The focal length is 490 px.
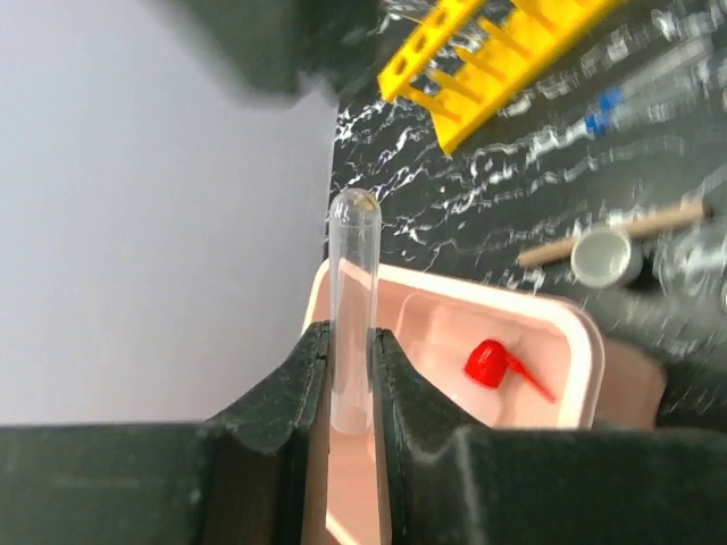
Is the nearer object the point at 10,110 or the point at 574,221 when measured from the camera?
the point at 574,221

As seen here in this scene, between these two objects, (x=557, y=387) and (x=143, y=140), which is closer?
(x=557, y=387)

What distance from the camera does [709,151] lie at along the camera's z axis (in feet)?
1.16

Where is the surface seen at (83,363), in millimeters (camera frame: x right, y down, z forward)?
(-330, 108, 571)

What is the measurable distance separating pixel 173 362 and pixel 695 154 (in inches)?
23.67

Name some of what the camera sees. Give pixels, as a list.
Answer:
- clear thin tube (353, 284)

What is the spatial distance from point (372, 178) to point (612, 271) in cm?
38.0

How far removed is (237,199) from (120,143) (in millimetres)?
167

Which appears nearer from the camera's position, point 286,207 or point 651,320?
point 651,320

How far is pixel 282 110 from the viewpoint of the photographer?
76.8 centimetres

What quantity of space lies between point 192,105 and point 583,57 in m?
0.49

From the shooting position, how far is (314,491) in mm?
79

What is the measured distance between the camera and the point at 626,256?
0.37 m

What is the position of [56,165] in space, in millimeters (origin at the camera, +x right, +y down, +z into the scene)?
(-359, -125, 566)

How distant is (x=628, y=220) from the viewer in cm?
39.1

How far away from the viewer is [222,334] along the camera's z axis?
681 millimetres

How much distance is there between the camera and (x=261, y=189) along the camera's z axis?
0.73 metres

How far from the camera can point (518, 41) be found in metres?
0.51
